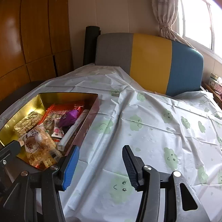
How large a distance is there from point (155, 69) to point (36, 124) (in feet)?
3.138

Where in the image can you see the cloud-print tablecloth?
(154, 119)

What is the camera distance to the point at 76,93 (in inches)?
13.96

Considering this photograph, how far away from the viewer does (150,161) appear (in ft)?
0.666

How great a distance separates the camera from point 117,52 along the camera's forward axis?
2.945 feet

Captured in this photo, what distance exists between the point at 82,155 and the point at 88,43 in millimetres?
1182

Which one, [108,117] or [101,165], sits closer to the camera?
[101,165]

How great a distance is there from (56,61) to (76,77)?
0.705 metres

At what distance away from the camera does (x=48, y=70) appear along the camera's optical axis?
969 millimetres

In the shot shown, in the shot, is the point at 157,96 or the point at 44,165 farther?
the point at 157,96

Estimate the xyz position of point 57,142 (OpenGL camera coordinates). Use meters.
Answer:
(-0.121, -0.070, -0.208)

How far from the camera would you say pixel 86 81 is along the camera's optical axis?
561 mm

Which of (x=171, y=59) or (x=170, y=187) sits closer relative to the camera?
(x=170, y=187)

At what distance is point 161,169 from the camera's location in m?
0.187

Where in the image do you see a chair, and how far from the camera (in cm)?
(150, 63), 83.6 cm

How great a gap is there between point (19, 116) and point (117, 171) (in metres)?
0.389

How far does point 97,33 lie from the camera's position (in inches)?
37.75

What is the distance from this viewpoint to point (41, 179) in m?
0.055

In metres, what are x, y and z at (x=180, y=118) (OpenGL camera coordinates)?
(0.266, -0.022, -0.336)
